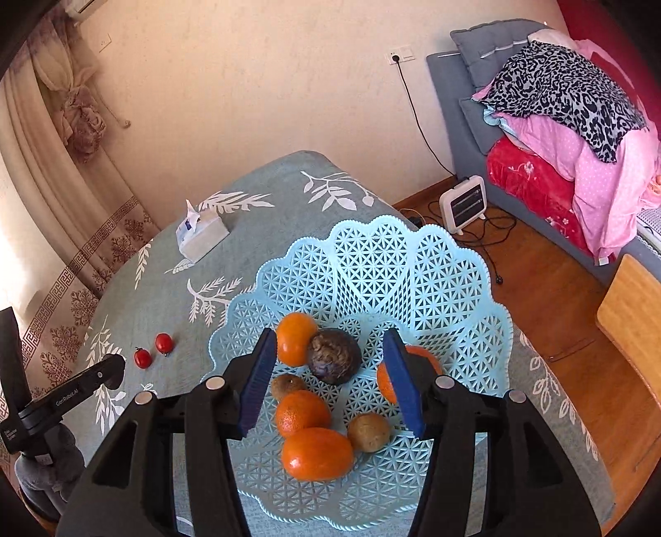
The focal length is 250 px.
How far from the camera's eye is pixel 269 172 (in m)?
0.543

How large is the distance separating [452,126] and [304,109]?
836 millimetres

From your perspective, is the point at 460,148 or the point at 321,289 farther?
the point at 460,148

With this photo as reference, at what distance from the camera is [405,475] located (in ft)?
0.310

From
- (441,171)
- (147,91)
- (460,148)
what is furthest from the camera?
(441,171)

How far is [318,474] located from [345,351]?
0.087 m

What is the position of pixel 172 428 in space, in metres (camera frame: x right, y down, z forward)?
(-0.052, 0.052, 0.061)

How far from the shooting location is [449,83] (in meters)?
0.970

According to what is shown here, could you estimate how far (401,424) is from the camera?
13.7 centimetres

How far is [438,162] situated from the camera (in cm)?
135.7

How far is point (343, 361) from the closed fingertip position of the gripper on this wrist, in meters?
0.044

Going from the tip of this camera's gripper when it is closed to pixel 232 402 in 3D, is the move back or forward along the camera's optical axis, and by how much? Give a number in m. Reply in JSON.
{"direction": "back", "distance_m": 0.059}

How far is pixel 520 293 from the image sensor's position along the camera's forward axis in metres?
0.831

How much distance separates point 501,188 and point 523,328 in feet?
2.365

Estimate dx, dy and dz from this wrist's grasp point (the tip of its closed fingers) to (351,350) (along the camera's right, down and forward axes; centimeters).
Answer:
(1.5, 1.9, 4.2)

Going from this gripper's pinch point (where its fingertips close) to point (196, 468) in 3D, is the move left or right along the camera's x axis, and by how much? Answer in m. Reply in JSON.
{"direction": "left", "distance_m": 0.032}

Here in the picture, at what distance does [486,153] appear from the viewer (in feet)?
3.468

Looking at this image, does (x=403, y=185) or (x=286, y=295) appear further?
(x=403, y=185)

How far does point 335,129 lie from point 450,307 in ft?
3.925

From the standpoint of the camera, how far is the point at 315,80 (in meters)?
0.942

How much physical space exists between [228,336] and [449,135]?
1.574 meters

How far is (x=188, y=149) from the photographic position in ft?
3.155

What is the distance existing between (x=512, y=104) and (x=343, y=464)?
1382mm

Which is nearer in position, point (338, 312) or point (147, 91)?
point (338, 312)

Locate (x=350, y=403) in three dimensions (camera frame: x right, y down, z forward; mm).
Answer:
(16, 93, 161)

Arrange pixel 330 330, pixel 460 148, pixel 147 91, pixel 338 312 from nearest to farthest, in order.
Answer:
1. pixel 330 330
2. pixel 338 312
3. pixel 147 91
4. pixel 460 148

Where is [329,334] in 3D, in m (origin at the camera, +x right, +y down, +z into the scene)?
(0.001, 0.047, 0.182)
